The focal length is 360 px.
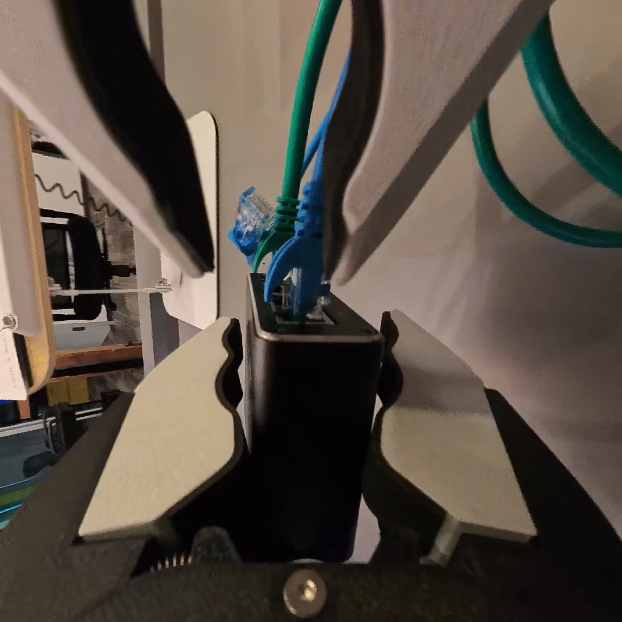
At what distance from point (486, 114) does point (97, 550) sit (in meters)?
0.176

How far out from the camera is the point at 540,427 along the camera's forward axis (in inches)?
6.23

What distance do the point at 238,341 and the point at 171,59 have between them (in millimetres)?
452

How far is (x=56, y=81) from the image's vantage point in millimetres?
38

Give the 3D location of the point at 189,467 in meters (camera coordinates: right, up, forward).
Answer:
(-0.024, -0.032, 0.067)

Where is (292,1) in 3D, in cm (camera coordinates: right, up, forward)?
(-1.4, 21.4, 27.5)

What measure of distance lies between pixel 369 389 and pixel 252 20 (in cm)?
34.6

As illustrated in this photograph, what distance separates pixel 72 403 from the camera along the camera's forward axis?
4.682 metres

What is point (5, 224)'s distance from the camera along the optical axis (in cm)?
29.1

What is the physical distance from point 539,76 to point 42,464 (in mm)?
5489

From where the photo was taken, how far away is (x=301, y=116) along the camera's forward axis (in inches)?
4.16

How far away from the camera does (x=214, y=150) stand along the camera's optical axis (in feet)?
1.210

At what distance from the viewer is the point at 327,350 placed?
0.074 meters

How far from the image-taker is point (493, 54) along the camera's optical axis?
3.9 cm

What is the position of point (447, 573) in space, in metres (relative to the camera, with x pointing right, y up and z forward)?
(0.020, -0.038, 0.047)

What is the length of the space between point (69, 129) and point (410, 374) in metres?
0.084

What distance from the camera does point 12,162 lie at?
0.297m
